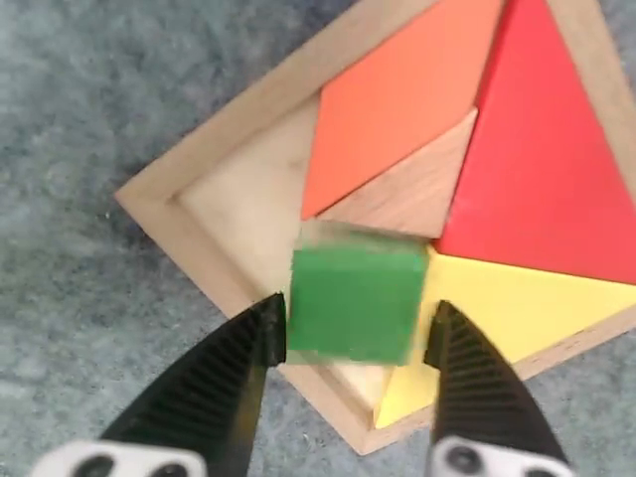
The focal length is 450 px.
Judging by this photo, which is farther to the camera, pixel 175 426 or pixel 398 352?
pixel 398 352

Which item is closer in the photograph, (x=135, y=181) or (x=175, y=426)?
(x=175, y=426)

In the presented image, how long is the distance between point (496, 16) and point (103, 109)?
9.9 centimetres

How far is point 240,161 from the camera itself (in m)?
0.12

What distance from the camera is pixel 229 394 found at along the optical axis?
0.294 ft

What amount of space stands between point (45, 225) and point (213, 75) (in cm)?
6.7

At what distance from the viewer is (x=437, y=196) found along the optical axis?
11.8 cm

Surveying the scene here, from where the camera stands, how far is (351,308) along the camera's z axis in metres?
0.12

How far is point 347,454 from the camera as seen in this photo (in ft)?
0.56

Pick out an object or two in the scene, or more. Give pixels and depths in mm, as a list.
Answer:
- tray (214, 139): 116 mm

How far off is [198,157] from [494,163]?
0.251 ft

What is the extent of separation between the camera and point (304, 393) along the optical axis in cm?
15.1

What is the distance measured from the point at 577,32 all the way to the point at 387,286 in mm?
75

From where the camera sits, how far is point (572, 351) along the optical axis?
140mm

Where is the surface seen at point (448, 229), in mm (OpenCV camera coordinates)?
(33, -3, 122)

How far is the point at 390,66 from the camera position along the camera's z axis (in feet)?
0.35

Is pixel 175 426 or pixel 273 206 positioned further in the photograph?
pixel 273 206

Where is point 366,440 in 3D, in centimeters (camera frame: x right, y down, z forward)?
(1.3, 7.0, 15.6)
